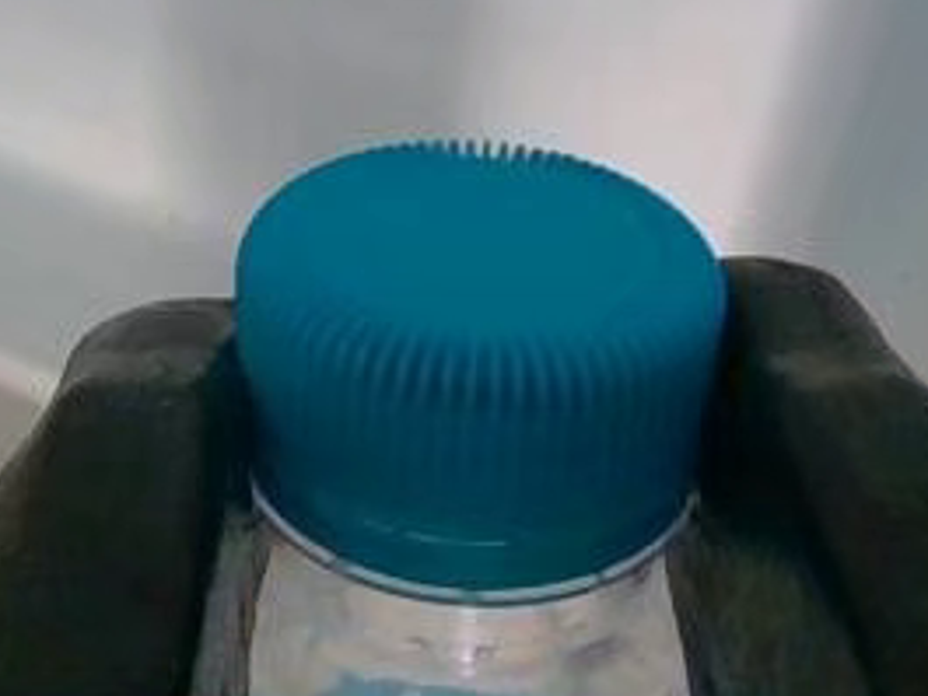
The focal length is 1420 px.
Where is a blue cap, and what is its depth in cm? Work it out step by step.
Position in the image: (478, 351)
Edges: (243, 372), (712, 372)
Apparent size = 712 - 243 = 469 px
Real size ~ 2.7 cm
Distance = focal length * real size / apparent size = 1420 * 2.7 / 469 = 8.2 cm
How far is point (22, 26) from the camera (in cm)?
32.8
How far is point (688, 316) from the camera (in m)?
0.080
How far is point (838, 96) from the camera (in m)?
0.244
